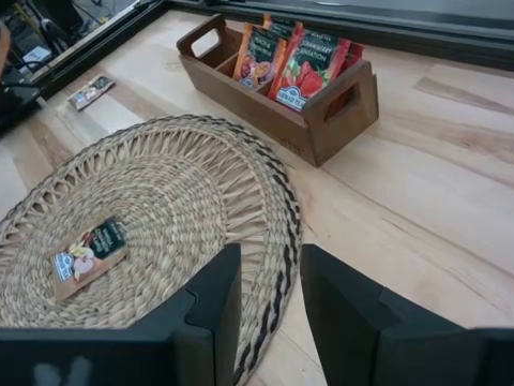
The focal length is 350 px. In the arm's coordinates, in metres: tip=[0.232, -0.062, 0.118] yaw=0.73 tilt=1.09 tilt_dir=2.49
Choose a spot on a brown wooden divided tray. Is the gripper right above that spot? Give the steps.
Brown wooden divided tray: pixel (314, 135)
Going straight down, the gripper lands at: (327, 360)
Error right in the picture ≈ 0.019 m (measured parallel to the ground, though from here the point appears left of the landing spot)
Error up in the picture ≈ 0.160 m
Picture right, in the arm's axes = (cos(yaw), sin(yaw)) = (cos(0.73), sin(0.73)) = (0.745, 0.667)
Picture up, in the arm's axes = (-sin(yaw), cos(yaw)) = (-0.667, 0.745)
Move = error right · picture right + error up · picture up = 0.019 · (0.745, 0.667) + 0.160 · (-0.667, 0.745) = (-0.093, 0.132) m
Goal = tip + move = (0.232, -0.062) + (-0.093, 0.132) = (0.139, 0.070) m
Distance to move = √((-0.093)² + 0.132²) = 0.161 m
Lined up (within 0.02 m)? 0.161 ≥ 0.02, so no
